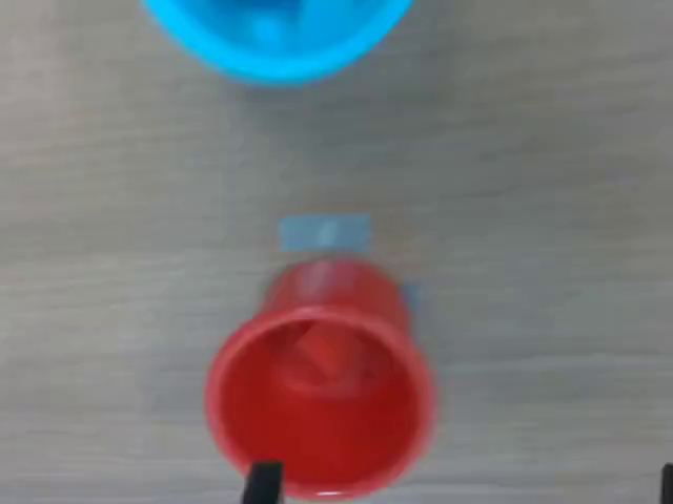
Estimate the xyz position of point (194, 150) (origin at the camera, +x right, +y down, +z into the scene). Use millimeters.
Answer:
(-65, -48, 298)

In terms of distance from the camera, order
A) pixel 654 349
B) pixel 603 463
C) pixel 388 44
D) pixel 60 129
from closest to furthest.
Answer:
pixel 388 44
pixel 60 129
pixel 654 349
pixel 603 463

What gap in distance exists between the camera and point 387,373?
32.6 centimetres

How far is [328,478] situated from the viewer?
0.285 metres

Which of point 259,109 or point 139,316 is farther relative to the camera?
point 139,316

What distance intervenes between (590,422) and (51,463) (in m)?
0.305

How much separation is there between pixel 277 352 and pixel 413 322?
0.072 meters

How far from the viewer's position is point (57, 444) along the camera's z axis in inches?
14.73

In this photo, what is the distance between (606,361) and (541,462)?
0.070 m

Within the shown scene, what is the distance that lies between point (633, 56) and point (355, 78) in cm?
11.5

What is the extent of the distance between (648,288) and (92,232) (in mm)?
271

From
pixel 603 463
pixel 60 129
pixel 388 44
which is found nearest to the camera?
pixel 388 44

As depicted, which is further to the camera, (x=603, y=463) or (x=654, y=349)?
(x=603, y=463)

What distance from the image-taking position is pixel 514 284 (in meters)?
0.314

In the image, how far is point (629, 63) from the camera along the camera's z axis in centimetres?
27.0

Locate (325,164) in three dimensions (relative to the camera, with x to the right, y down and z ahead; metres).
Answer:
(-0.005, -0.041, 0.296)

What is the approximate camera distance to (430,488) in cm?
36.8

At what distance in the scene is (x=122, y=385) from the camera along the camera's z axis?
355 mm

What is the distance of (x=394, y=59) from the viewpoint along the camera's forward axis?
27.5cm

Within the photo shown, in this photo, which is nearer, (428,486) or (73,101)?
(73,101)

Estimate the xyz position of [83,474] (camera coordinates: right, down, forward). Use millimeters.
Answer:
(-148, 130, 382)

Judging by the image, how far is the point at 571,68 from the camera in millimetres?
272

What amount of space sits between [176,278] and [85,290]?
0.158 feet
